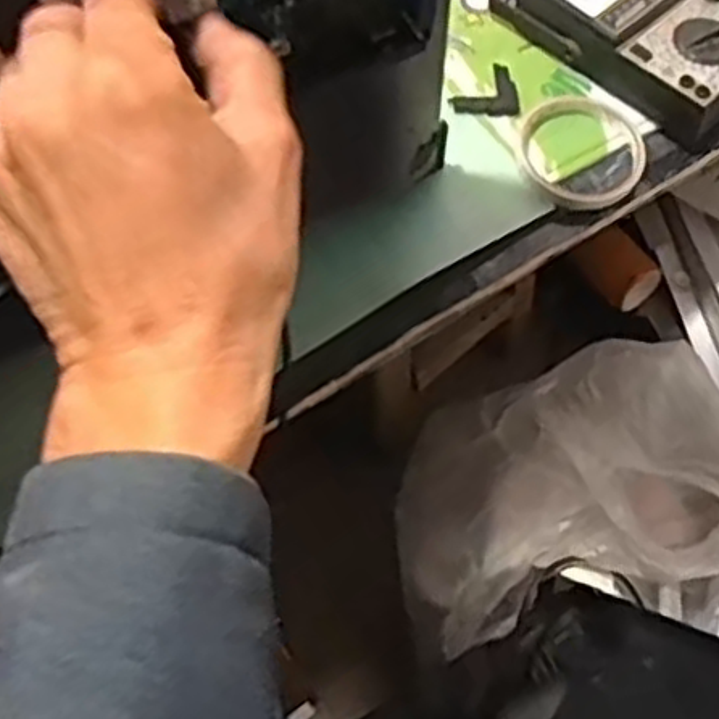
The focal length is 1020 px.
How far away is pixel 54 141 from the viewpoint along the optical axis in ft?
0.95

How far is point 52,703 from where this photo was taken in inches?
10.65

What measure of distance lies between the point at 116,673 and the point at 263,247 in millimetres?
120

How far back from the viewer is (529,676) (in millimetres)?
707

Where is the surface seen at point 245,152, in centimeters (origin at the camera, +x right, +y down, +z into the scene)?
(-3.3, -6.3, 31.1)

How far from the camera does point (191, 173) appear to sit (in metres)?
0.29

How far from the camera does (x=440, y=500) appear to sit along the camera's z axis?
2.532ft

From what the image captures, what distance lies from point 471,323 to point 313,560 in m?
0.22

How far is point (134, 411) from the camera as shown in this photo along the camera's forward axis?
0.977ft

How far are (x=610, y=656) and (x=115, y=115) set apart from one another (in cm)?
52.6

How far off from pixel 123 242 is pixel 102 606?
96 millimetres

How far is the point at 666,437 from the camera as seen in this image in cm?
65.4

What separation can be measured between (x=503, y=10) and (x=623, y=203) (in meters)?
0.17

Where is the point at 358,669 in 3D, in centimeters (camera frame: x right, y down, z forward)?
(0.5, 23.2, 80.9)

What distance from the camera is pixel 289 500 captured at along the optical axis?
2.619ft

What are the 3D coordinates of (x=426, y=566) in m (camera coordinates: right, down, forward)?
(0.053, 0.149, 0.767)

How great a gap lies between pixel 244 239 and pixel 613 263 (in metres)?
0.61

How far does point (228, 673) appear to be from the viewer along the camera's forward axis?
28.6 cm
